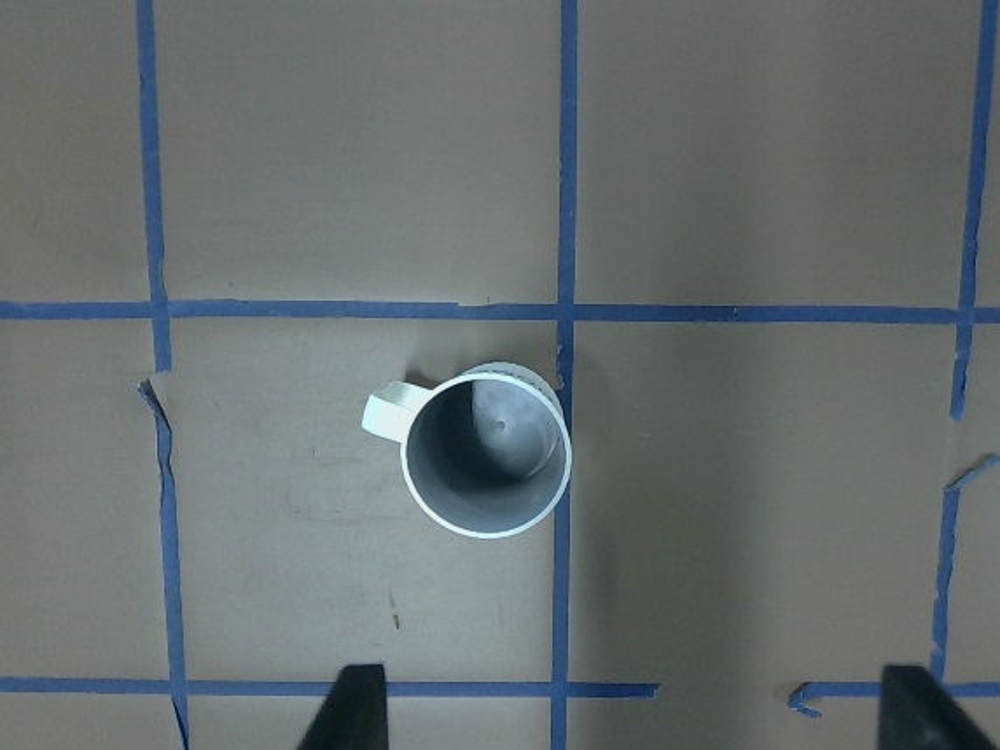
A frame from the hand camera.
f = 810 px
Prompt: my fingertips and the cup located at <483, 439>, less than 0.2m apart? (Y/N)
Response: N

